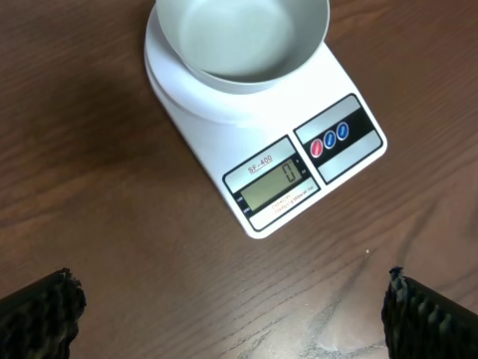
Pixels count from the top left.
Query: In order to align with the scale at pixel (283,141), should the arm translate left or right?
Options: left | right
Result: right
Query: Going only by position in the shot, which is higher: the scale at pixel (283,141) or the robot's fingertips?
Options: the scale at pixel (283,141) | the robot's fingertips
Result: the scale at pixel (283,141)
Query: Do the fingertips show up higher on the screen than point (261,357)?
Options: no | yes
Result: yes
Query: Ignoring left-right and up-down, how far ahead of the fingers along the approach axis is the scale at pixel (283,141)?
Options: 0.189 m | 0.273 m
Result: 0.189 m
